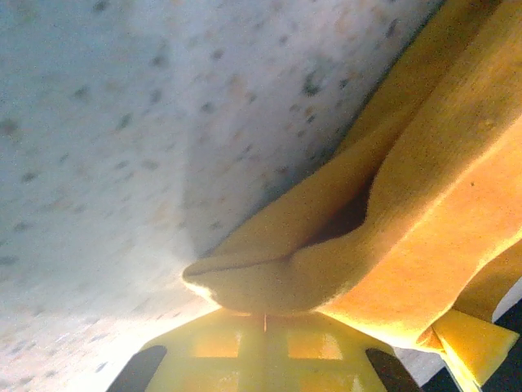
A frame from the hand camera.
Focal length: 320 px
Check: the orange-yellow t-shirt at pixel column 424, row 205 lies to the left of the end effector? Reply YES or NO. NO
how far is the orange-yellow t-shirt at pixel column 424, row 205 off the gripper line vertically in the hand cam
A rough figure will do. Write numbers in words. up: four centimetres
